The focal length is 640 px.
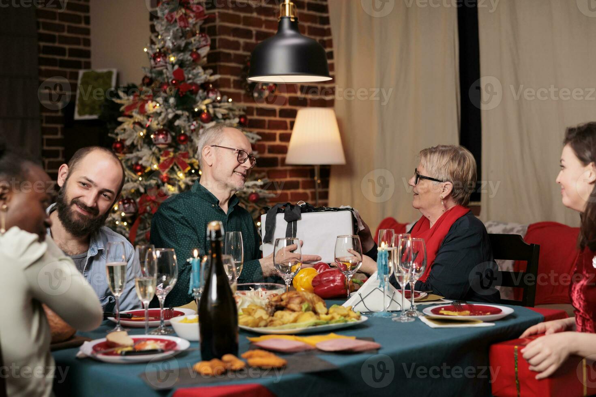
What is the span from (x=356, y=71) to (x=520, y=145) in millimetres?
1560

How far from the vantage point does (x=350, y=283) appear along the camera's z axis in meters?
2.26

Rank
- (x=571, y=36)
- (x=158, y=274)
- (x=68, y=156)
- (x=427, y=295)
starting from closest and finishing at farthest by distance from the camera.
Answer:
(x=158, y=274), (x=427, y=295), (x=571, y=36), (x=68, y=156)

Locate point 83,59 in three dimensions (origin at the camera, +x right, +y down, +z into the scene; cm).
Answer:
(-211, -137, 632)

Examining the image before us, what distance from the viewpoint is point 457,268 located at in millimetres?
2352

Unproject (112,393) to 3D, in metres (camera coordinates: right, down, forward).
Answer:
(-0.38, 0.40, 1.33)

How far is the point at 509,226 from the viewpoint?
154 inches

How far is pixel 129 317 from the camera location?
73.5 inches

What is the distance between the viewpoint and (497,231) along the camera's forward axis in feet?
12.9

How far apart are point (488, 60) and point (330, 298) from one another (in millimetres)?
2744

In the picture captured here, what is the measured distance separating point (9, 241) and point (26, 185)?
124 mm

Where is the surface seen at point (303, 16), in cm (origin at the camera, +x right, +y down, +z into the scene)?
(5, -149, 527)

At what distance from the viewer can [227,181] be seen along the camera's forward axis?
9.69ft

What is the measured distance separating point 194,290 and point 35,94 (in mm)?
4855

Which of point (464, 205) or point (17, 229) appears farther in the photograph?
point (464, 205)

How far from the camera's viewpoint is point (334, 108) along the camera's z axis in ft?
17.6

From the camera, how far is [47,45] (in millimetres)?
6082

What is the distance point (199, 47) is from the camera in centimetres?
451

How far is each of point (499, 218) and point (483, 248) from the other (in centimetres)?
189

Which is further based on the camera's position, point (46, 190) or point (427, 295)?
point (427, 295)

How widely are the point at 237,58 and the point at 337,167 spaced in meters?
1.23

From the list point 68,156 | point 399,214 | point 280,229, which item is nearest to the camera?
point 280,229
